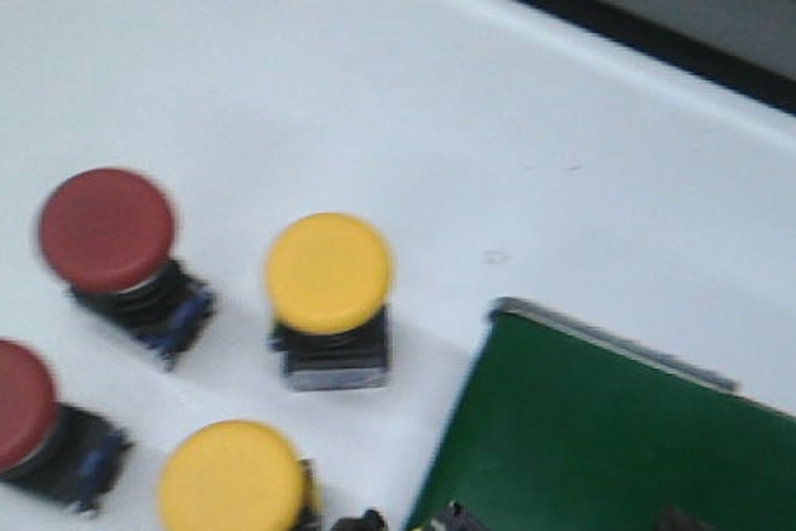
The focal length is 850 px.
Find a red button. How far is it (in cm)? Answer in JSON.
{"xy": [105, 222], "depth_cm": 24.9}
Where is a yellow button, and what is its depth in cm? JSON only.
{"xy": [327, 269], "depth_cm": 25.4}
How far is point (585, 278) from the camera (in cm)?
34.8
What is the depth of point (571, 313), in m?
0.342
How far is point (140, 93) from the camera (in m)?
0.346
